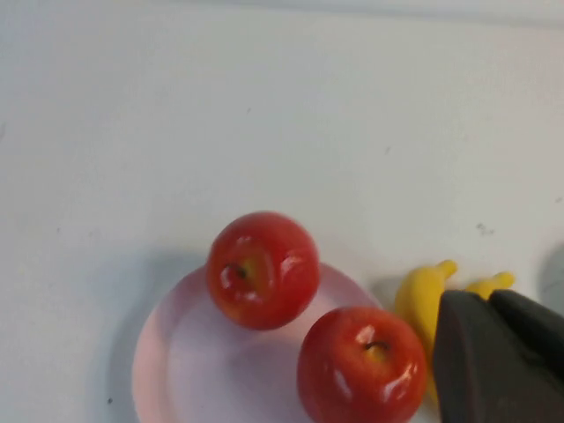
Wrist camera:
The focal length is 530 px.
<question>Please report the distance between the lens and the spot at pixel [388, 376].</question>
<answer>293 millimetres or so.</answer>
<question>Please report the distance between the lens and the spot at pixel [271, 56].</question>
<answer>642 millimetres or so.</answer>
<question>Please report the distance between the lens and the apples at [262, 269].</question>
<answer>325 millimetres or so.</answer>
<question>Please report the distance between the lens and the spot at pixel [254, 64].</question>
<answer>627 millimetres or so.</answer>
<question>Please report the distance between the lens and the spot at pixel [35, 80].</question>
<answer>560 millimetres or so.</answer>
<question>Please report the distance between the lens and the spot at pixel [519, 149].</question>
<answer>585 millimetres or so.</answer>
